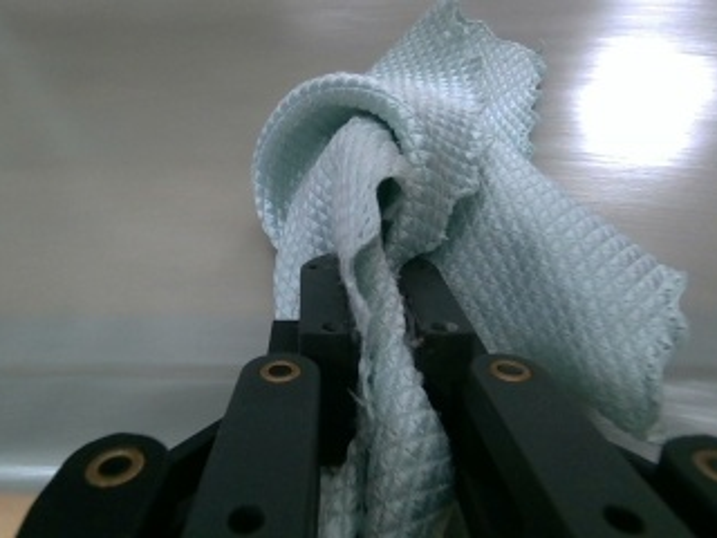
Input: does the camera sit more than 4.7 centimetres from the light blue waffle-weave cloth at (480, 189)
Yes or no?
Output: Yes.
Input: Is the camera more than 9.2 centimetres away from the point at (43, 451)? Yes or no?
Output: Yes.
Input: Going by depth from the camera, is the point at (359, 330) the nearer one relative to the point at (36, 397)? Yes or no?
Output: Yes.
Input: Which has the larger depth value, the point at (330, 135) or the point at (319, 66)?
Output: The point at (319, 66).
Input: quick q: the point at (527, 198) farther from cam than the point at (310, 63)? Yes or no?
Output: No.
